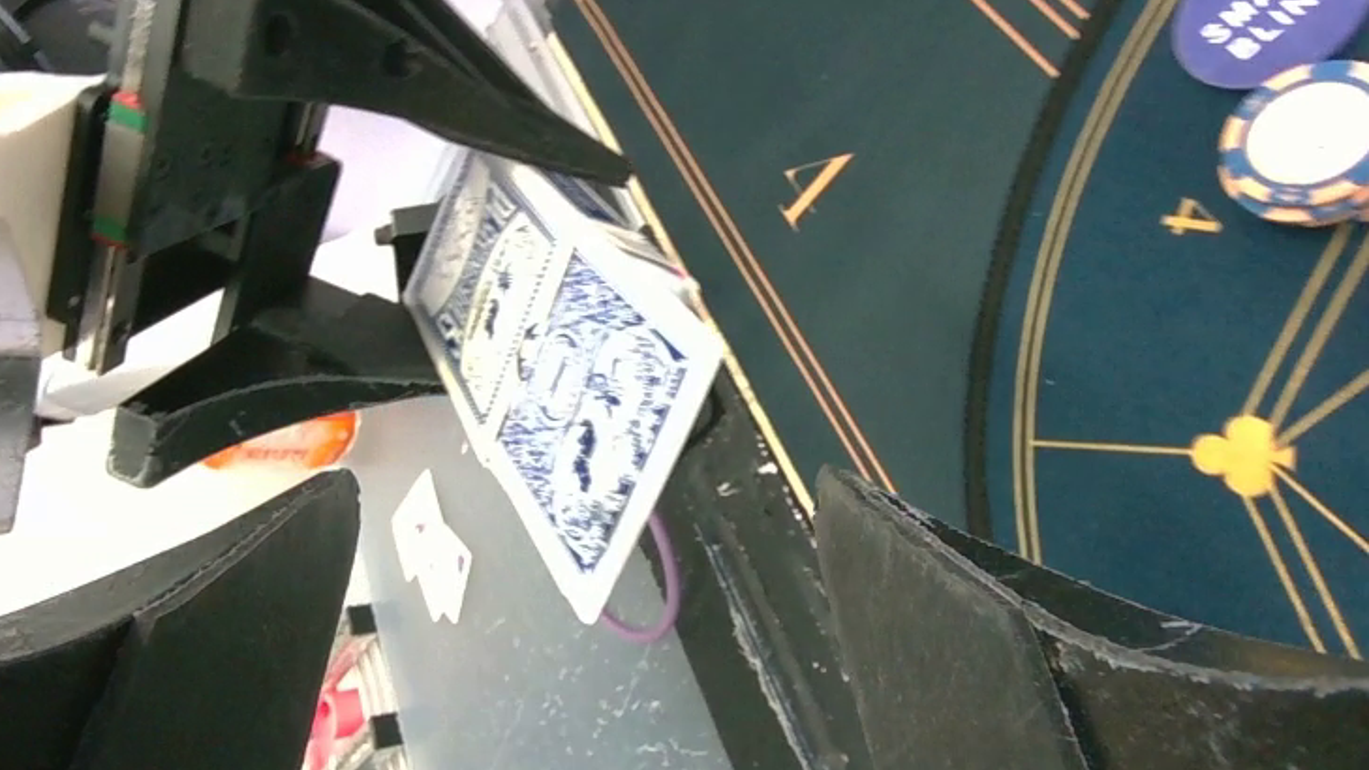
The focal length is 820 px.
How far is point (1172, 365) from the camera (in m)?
0.265
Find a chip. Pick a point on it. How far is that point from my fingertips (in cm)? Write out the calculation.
Where the fingertips would meet: pixel (577, 527), depth ~ 14.8 cm
Chip: pixel (1294, 136), depth ~ 22.8 cm
Forward = object depth - fingertip depth = 22.8 - 14.8 = 8.0 cm
Right of the fingertips ~ 20.2 cm
Down from the fingertips ~ -9.6 cm
Distance = sqrt(forward**2 + right**2 + down**2) = sqrt(8.0**2 + 20.2**2 + (-9.6)**2) = 23.8 cm
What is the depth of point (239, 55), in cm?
14.0
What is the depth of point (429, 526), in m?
0.702
